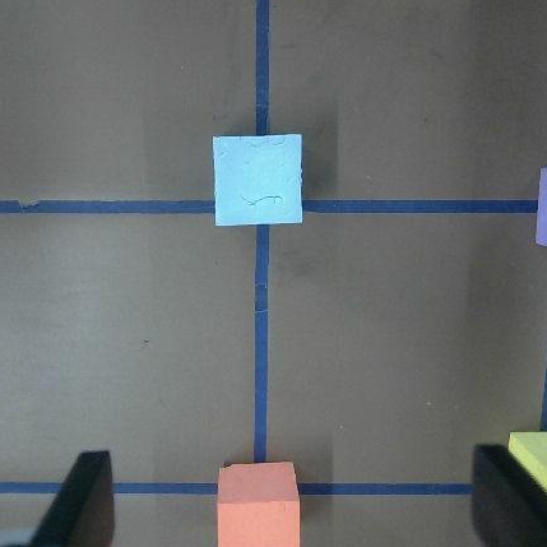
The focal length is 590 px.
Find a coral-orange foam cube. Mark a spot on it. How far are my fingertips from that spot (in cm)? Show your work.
Where the fingertips would meet: at (288, 460), depth ≈ 16.0 cm
Coral-orange foam cube: at (258, 505), depth ≈ 43.1 cm
Ahead = object depth - fingertip depth = 43.1 - 16.0 = 27.1 cm
Right of the fingertips ≈ -0.2 cm
Down from the fingertips ≈ 13.0 cm
Straight-line distance = √(ahead² + right² + down²) = √(27.1² + (-0.2)² + 13.0²) = 30.1 cm
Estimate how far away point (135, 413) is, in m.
0.487
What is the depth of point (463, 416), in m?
0.486
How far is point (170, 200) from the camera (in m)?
0.459
